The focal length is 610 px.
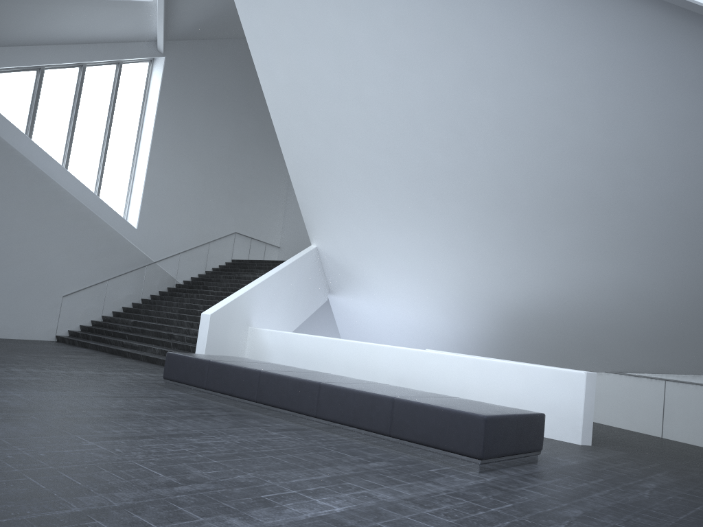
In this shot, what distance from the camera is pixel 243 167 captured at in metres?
24.6

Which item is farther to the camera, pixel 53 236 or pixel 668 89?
pixel 53 236

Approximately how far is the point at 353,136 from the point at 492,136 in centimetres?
370

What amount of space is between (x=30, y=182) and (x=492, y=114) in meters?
12.4

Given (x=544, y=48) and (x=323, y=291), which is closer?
(x=544, y=48)

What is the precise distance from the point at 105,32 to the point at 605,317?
50.1 feet

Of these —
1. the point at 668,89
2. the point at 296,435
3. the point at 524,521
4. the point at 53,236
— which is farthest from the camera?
the point at 53,236

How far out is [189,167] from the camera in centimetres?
2167

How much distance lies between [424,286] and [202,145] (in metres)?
11.0

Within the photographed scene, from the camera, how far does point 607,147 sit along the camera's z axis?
30.3 ft

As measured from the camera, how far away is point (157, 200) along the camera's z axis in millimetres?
20356

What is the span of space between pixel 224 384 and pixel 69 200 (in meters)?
11.1

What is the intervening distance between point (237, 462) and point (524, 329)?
9.99m

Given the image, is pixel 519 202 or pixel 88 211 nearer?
pixel 519 202

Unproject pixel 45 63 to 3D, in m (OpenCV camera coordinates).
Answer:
(-8.20, -5.36, 16.32)

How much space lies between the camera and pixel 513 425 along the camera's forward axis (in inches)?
259

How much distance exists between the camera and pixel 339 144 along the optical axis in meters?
14.0

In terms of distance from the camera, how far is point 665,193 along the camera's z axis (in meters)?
9.08

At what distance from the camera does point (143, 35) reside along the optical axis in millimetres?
18906

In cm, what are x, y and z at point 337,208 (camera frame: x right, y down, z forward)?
(-37, -144, 1603)

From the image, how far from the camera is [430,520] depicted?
167 inches

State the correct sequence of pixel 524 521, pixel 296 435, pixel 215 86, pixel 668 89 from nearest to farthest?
pixel 524 521 < pixel 296 435 < pixel 668 89 < pixel 215 86

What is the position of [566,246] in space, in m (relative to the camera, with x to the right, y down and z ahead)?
(3.96, -0.32, 11.21)
